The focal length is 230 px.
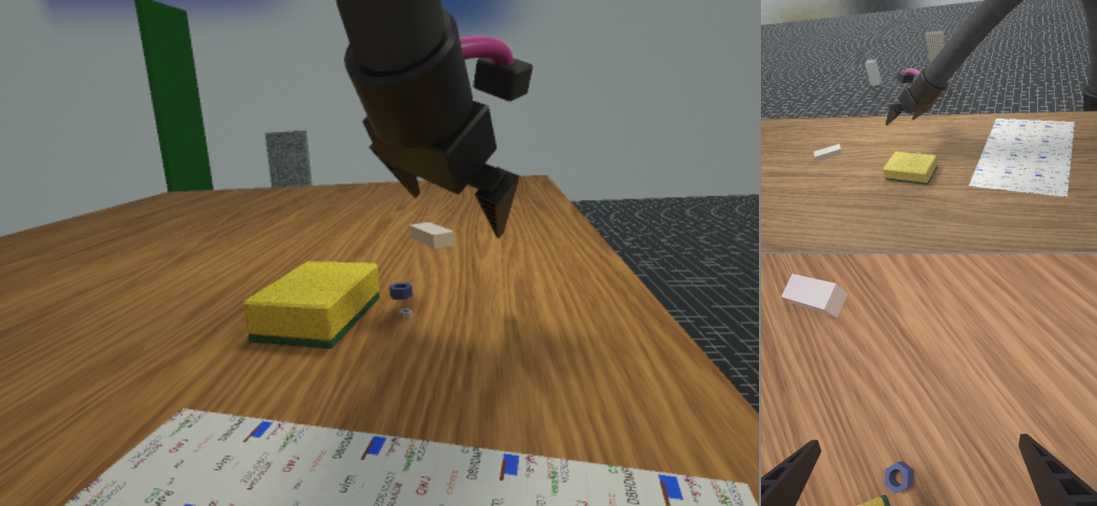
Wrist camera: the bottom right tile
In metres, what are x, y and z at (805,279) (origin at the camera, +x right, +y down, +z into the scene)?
(-0.134, -0.109, 0.253)

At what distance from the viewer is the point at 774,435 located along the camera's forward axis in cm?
24.3

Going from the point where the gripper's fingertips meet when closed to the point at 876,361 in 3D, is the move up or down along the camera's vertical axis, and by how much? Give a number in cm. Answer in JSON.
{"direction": "up", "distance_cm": 4.4}

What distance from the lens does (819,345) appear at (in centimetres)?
24.8

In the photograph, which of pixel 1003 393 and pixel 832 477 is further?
pixel 832 477

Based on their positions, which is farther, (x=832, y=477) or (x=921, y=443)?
(x=832, y=477)

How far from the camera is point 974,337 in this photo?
0.186 m

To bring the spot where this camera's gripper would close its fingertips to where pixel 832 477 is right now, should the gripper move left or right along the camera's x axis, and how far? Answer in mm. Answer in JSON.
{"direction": "left", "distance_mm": 80}

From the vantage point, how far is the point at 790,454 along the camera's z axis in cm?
22.9

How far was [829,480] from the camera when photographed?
206 millimetres

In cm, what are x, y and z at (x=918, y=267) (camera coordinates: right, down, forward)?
(-1.0, -10.9, 22.3)

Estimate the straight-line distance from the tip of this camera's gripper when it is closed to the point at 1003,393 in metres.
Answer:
0.090

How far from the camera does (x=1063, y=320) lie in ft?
0.541

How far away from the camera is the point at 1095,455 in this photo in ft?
0.463

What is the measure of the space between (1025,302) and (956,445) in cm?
12.0

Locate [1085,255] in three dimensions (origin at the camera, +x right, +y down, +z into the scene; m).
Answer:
(0.114, -0.090, 0.169)

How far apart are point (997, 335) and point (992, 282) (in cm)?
4.7

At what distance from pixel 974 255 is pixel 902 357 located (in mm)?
109

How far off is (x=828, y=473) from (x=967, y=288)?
203 millimetres

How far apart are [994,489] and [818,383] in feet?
0.621

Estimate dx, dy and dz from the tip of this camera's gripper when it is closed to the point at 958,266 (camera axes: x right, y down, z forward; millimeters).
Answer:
(31, -129, 104)

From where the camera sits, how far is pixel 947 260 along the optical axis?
0.213 m

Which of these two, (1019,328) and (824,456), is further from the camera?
(824,456)

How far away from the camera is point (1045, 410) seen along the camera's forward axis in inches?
6.15

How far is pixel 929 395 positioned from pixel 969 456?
0.055 metres
